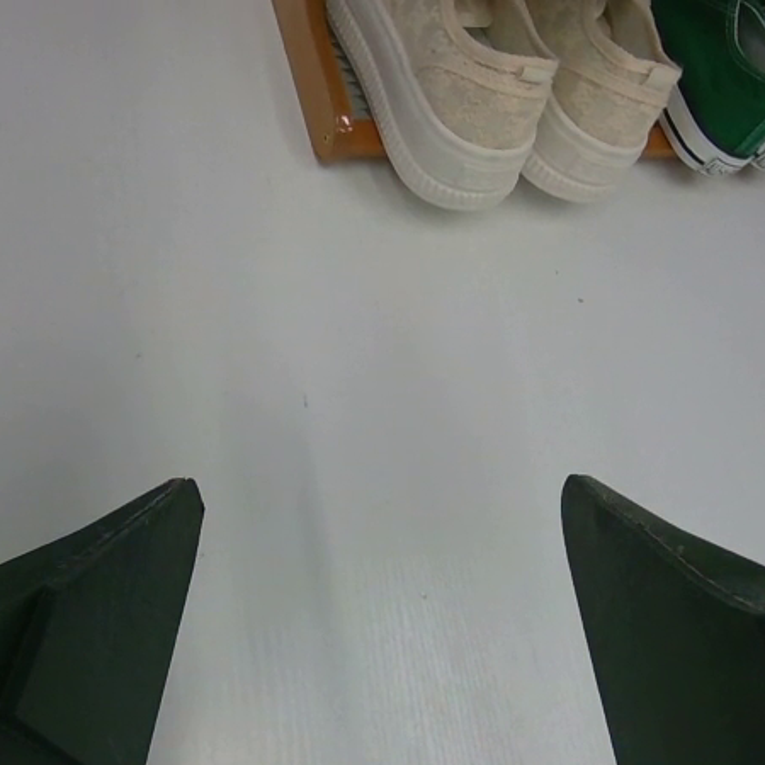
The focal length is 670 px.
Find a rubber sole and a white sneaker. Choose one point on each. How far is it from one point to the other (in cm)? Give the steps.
Rubber sole: pixel (454, 174), depth ≈ 36.2 cm
White sneaker: pixel (458, 102), depth ≈ 33.7 cm
Gap across the image ≈ 2.8 cm
Depth gap = 36.2 - 33.7 = 2.5 cm
Distance = √(gap across the image² + depth gap²) = √(2.8² + 2.5²) = 3.8 cm
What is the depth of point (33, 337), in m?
0.312
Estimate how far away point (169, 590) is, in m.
0.128
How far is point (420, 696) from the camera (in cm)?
32.2
